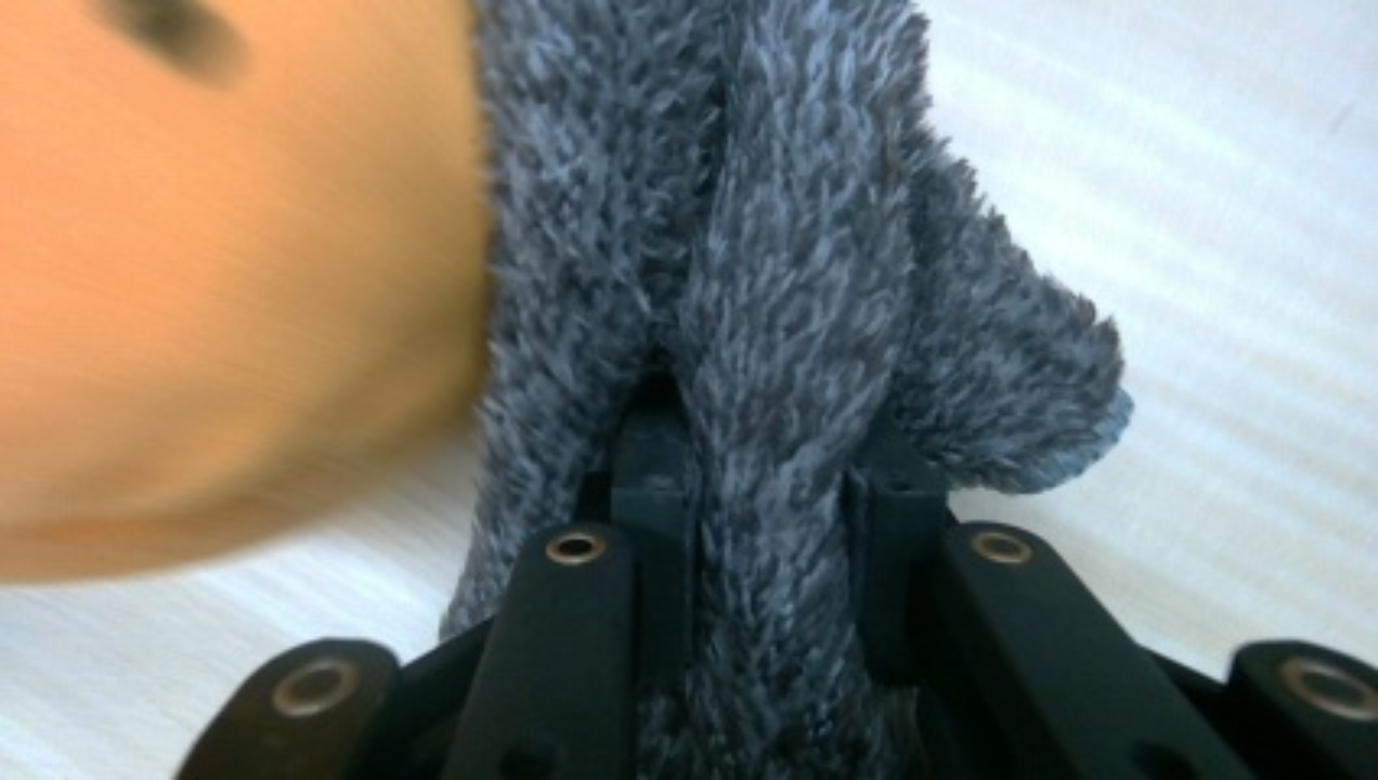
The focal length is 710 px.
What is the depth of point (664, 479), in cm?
7.6
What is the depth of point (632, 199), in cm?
8.1
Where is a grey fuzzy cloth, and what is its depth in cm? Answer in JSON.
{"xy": [749, 229], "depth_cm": 7.8}
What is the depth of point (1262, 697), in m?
0.06
